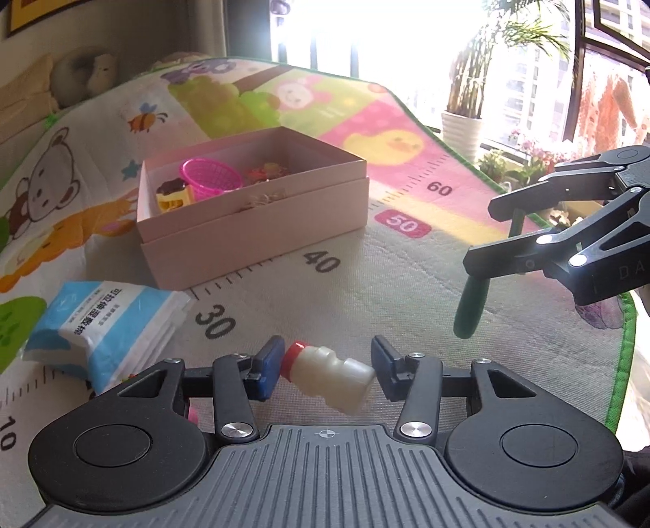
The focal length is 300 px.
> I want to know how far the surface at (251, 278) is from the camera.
9.4 inches
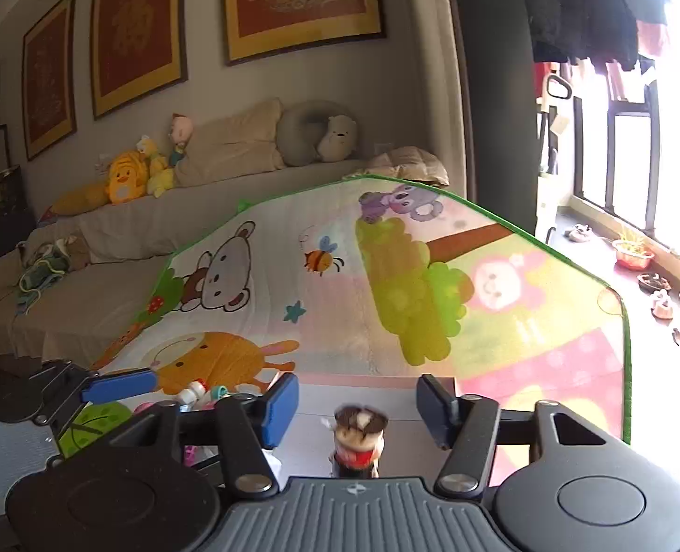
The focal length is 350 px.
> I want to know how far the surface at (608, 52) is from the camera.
40.1 inches
